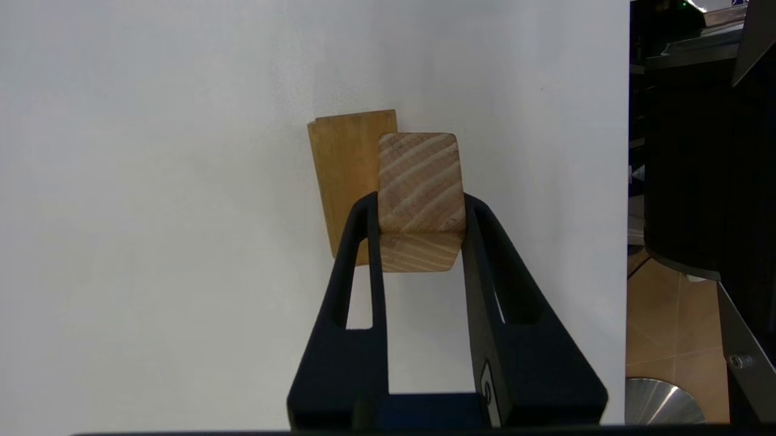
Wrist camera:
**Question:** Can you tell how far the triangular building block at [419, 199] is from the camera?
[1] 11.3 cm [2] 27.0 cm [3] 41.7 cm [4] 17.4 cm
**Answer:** 1

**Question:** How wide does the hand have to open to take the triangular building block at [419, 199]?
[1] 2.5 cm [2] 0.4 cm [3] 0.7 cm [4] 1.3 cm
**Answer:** 1

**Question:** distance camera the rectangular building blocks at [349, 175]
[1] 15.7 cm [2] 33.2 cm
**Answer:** 1

